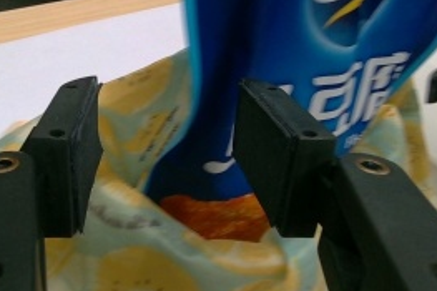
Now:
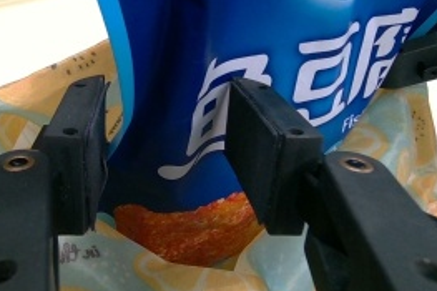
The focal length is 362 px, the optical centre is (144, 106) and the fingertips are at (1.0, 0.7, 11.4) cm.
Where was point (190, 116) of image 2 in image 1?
[231, 125]
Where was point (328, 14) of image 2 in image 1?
[335, 56]
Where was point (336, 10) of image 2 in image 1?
[342, 54]
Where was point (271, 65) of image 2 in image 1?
[294, 92]
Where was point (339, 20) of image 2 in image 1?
[344, 61]
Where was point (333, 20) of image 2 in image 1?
[339, 61]
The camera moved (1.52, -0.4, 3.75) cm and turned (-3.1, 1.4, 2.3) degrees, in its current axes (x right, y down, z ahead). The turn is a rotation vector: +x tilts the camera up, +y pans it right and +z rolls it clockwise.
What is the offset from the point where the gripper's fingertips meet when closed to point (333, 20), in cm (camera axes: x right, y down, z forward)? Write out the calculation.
Match in image 1: (339, 61)
Lens distortion: small, but the point shifts too little to triangulate reliably
Depth by eye ≈ 12.2 cm
Right of the camera = (x - centre x) * depth / focal length = (333 - 144) * 12.2 / 362 = 6.4 cm
Down from the camera = (y - centre y) * depth / focal length = (20 - 106) * 12.2 / 362 = -2.9 cm
Offset = (right, down, depth) - fingertips = (6.4, -2.9, 12.2) - (1.0, 0.7, 11.4) = (5.4, -3.6, 0.8) cm
Between the fingers? no
